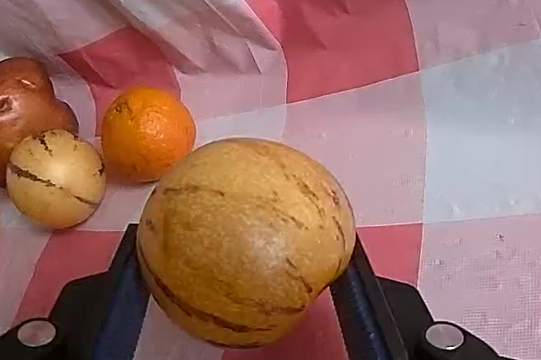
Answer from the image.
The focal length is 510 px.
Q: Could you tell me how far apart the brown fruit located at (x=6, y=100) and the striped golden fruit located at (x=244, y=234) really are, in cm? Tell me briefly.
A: Approximately 17.7cm.
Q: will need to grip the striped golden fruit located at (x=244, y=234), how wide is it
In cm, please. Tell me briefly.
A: Around 4.0cm across.
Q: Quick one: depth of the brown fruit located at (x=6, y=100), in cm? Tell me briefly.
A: About 22.7cm from the camera.
